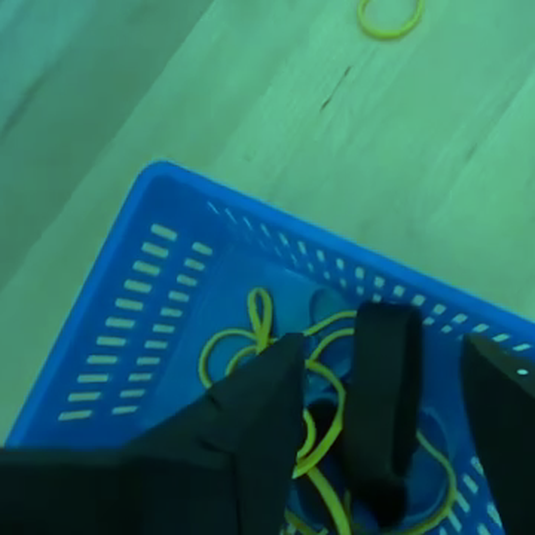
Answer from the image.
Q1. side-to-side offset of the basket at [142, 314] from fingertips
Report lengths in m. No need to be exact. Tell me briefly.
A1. The arm's lateral step to align the jaws with the basket at [142, 314] is 0.08m left.

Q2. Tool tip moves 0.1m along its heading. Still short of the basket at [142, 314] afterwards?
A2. No

